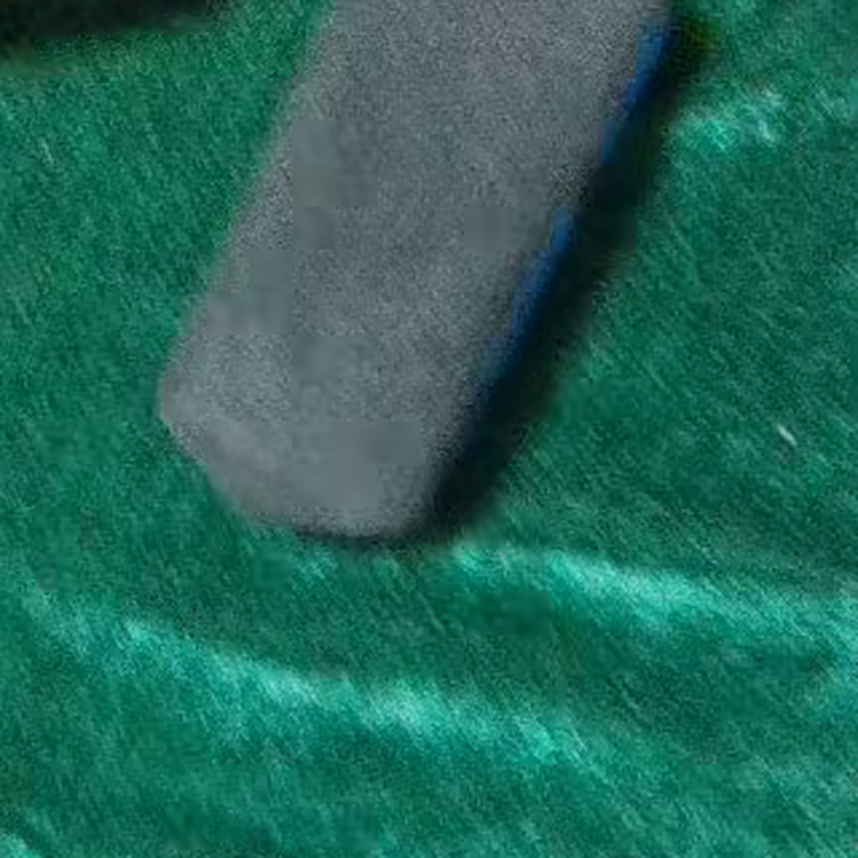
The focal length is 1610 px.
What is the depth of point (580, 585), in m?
0.315
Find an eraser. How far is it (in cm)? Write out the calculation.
Location: (416, 213)
Endpoints: (271, 150), (545, 273)
Size in the image = sqrt((545 - 271)**2 + (273 - 150)**2) = 300 px
Actual size ~ 5.3 cm
Distance from the camera = focal length * actual size / size in the image = 1610 * 5.3 / 300 = 28.4 cm
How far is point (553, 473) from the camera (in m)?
0.312
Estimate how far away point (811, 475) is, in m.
0.302
